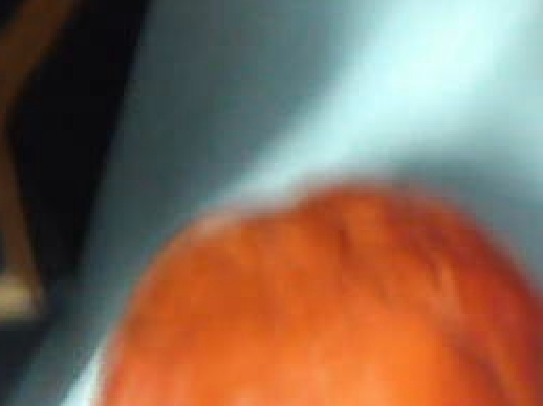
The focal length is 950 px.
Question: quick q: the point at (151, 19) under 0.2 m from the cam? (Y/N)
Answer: N

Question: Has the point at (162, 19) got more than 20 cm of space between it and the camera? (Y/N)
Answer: Y

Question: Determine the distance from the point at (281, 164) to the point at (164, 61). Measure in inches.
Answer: 1.8 in

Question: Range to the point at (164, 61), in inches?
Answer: 9.5 in

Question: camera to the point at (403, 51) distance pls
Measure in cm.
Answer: 21.0 cm

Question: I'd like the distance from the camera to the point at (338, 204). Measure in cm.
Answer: 14.8 cm

